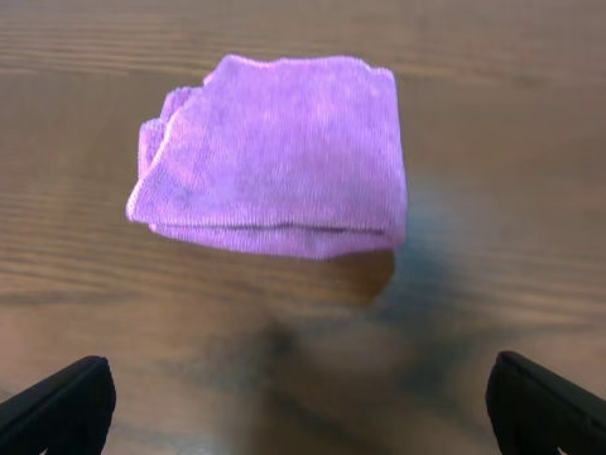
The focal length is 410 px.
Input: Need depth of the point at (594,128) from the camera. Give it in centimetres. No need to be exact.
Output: ~28cm
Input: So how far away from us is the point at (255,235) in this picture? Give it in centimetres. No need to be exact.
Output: ~22cm
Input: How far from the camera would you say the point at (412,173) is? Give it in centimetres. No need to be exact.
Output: ~27cm
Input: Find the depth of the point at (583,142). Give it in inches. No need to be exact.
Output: ~11in
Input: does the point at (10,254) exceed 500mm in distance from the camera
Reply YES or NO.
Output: NO
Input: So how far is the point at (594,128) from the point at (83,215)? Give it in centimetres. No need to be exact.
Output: ~34cm
